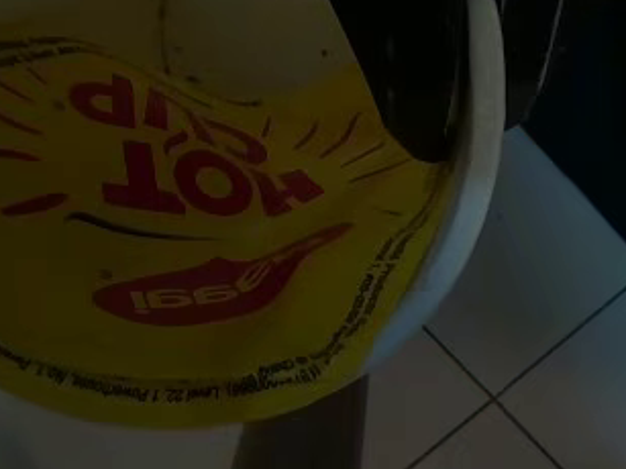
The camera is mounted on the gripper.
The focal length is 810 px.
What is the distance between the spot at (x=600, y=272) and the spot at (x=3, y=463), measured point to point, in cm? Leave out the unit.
63.8
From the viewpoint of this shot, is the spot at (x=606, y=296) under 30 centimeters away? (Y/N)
N
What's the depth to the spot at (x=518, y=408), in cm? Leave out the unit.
73.9
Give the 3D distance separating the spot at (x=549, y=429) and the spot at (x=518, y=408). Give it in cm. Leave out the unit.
3.4
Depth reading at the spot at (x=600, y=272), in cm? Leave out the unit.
69.1
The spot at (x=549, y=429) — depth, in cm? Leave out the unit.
73.6
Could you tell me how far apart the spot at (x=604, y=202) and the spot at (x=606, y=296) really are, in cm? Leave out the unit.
8.4
